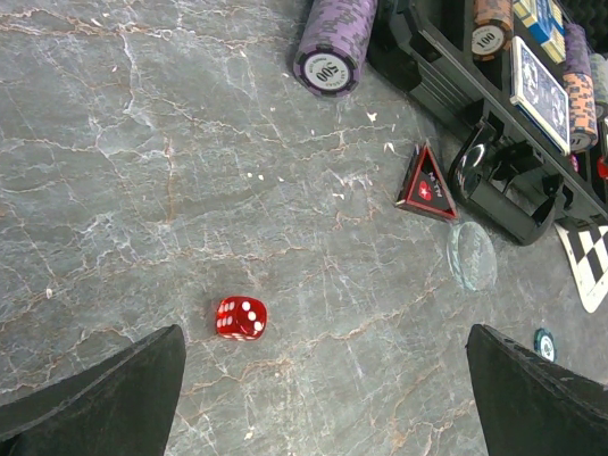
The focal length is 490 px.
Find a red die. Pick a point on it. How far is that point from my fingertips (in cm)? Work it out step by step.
Where the fingertips would meet: at (325, 336), depth ≈ 14.9 cm
Red die: at (241, 312), depth ≈ 22.3 cm
Ahead = object depth - fingertip depth = 22.3 - 14.9 = 7.4 cm
Right of the fingertips ≈ -3.9 cm
Down from the fingertips ≈ -0.2 cm
Distance = √(ahead² + right² + down²) = √(7.4² + (-3.9)² + (-0.2)²) = 8.4 cm
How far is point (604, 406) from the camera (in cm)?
8.5
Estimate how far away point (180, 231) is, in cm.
22.7
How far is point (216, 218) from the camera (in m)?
0.241
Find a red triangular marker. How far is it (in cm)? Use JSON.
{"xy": [425, 198], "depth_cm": 35.7}
